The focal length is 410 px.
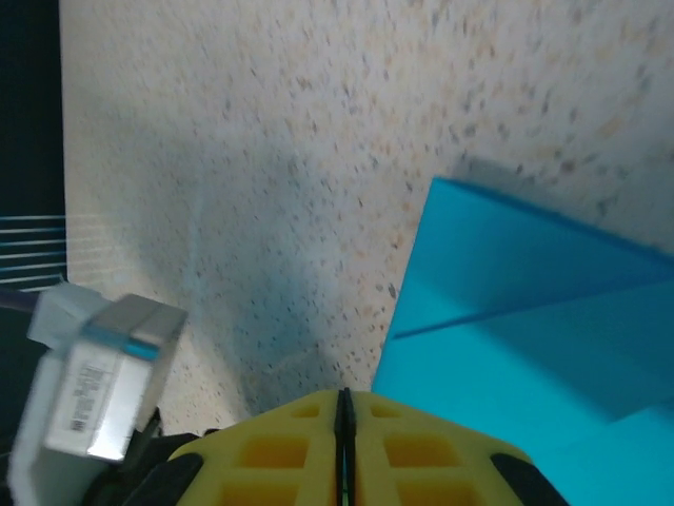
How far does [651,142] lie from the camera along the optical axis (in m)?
0.088

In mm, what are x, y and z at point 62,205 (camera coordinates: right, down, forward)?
(-382, -72, 565)

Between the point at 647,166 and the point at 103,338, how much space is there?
0.488 feet

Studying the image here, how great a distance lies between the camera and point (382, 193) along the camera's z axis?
5.65 inches

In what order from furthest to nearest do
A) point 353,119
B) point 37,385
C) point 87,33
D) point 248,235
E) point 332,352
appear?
point 87,33, point 248,235, point 332,352, point 353,119, point 37,385

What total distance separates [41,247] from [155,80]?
16.80 inches

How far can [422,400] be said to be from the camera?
0.438 ft

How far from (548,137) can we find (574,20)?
27mm

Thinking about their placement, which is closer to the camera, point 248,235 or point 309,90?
point 309,90

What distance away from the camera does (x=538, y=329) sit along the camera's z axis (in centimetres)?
10.4

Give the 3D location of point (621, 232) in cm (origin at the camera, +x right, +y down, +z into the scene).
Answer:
(6.5, -0.6, 9.3)

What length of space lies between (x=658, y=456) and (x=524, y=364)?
0.032 meters

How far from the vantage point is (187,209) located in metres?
0.261

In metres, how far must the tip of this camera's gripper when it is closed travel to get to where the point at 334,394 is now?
0.011

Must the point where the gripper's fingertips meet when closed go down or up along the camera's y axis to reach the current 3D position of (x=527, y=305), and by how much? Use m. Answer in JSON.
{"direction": "up", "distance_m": 0.022}

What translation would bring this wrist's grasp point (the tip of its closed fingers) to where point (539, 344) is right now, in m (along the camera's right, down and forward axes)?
(0.050, -0.012, 0.012)

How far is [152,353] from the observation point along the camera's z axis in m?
0.128

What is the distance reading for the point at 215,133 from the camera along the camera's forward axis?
0.226 meters

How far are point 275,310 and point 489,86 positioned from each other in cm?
13.4

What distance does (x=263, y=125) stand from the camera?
19.2 cm

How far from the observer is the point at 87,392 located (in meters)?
0.125

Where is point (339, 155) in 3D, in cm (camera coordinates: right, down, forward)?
(0.0, -3.9, 15.8)

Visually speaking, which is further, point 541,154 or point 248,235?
point 248,235

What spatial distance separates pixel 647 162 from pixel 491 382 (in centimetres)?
6.6

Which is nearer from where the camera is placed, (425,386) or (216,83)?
(425,386)

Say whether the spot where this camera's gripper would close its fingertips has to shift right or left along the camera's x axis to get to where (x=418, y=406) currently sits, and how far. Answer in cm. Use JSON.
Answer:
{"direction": "right", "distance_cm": 2.5}

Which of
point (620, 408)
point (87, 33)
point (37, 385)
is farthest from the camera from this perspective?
point (87, 33)
